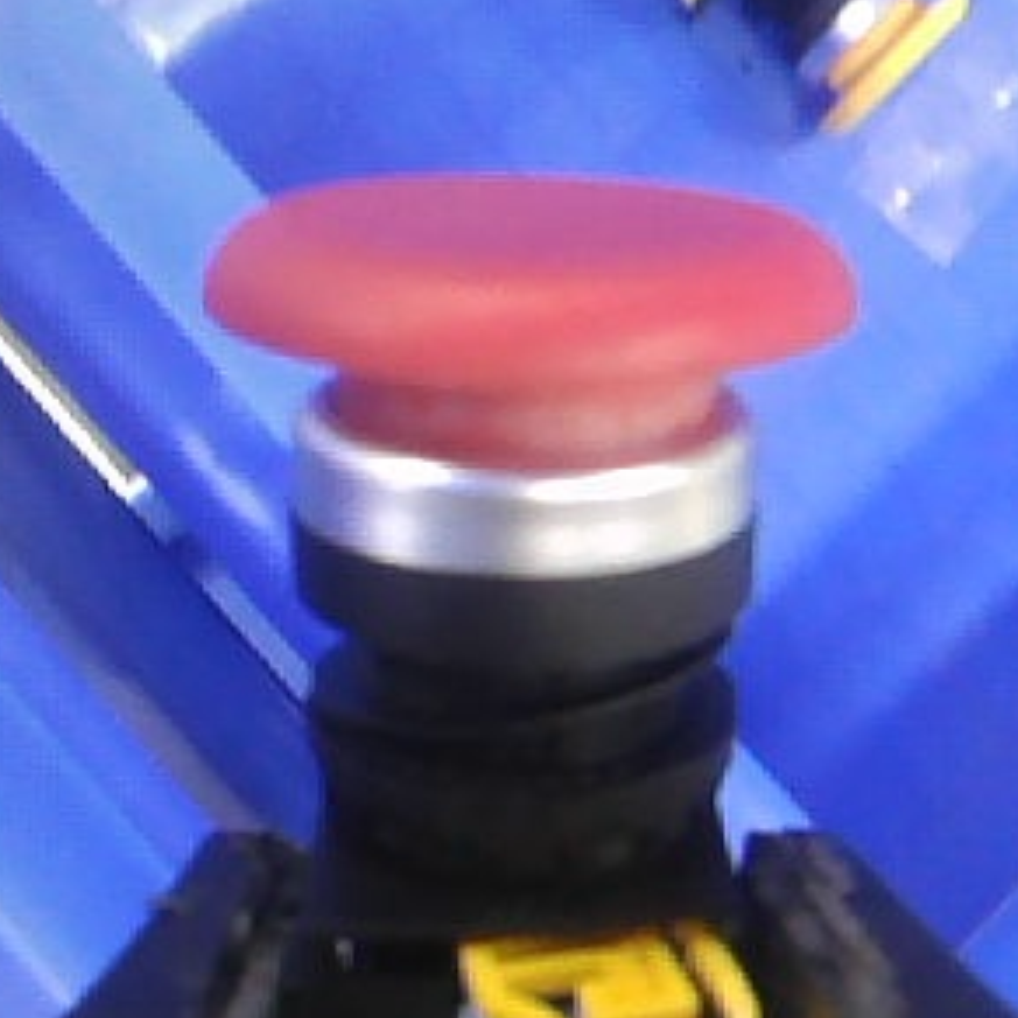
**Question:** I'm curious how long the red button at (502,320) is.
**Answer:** Along its longest axis, the red button at (502,320) measures 3.7 cm.

